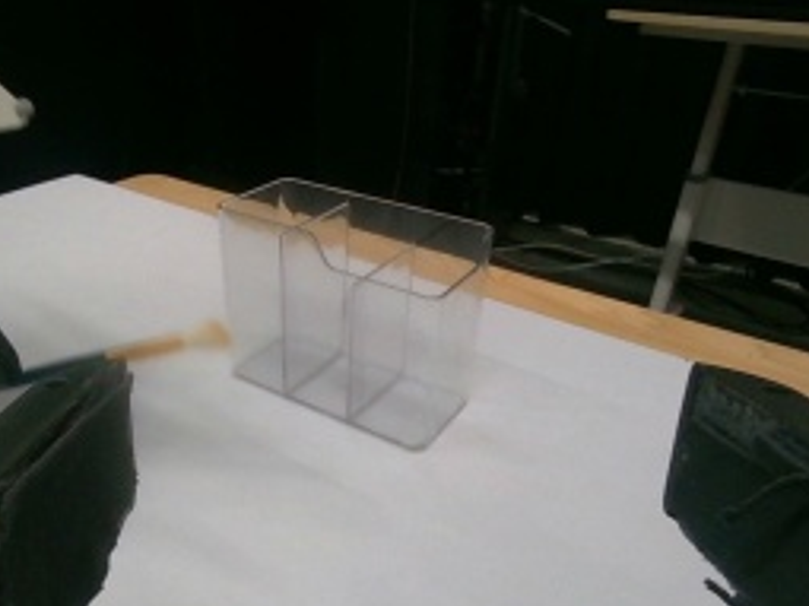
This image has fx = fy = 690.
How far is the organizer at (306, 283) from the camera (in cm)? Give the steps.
Actual size ~ 13.4 cm
Opposite edges: (225, 283), (475, 342)
Size in the image = sqrt((475 - 225)**2 + (342 - 283)**2) = 257 px
Distance = focal length * actual size / size in the image = 690 * 13.4 / 257 = 36.0 cm
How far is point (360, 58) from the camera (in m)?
1.428
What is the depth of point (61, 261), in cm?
52.8
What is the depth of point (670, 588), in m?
0.275
